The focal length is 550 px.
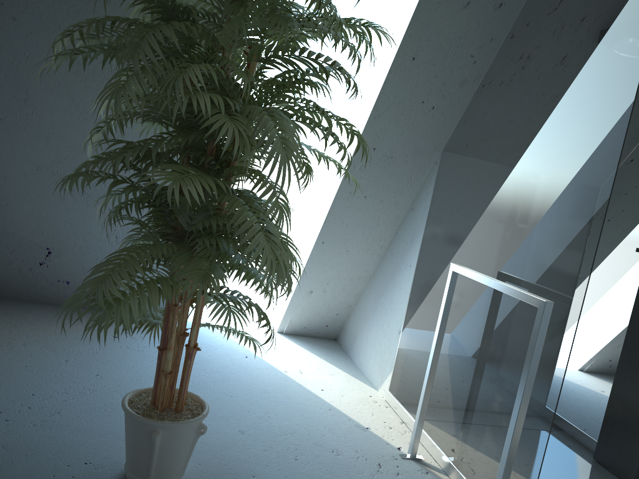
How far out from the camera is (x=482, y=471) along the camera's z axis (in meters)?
2.08

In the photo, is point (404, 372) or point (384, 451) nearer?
point (384, 451)

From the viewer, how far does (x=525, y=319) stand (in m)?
1.99

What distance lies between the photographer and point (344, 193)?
3009 millimetres

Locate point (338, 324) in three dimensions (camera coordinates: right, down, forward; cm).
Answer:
(13, 59, 384)

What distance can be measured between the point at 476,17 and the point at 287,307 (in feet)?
6.91

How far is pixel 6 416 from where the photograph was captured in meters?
2.05

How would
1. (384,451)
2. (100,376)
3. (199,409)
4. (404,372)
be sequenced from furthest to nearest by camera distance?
1. (404,372)
2. (100,376)
3. (384,451)
4. (199,409)

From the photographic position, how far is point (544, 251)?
1949mm

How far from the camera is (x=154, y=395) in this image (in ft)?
5.99

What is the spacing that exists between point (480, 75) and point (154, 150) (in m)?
1.66

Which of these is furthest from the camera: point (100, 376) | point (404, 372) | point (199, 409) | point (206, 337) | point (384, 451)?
point (206, 337)

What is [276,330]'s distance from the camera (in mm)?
3874

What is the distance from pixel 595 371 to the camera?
293cm

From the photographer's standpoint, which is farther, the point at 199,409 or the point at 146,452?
the point at 199,409

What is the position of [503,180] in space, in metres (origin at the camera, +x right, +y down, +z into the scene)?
(0.75, -0.24, 2.27)

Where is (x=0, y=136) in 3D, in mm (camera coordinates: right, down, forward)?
(-1503, -487, 2610)

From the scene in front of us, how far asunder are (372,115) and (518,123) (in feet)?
2.35

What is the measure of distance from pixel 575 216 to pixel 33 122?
2.34 metres

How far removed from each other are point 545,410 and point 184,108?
1462 mm

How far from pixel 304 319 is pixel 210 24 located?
92.2 inches

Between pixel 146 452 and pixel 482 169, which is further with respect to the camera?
pixel 482 169

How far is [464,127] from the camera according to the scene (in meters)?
2.66
